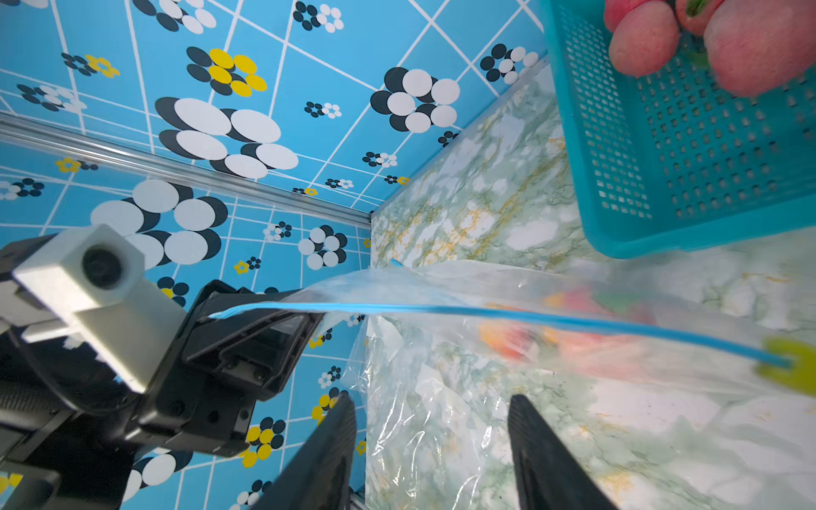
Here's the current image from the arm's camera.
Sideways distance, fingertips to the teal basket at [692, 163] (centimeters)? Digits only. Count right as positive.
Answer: 26.7
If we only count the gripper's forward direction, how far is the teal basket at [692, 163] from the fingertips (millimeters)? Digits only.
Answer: 231
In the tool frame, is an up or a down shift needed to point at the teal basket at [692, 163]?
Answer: up
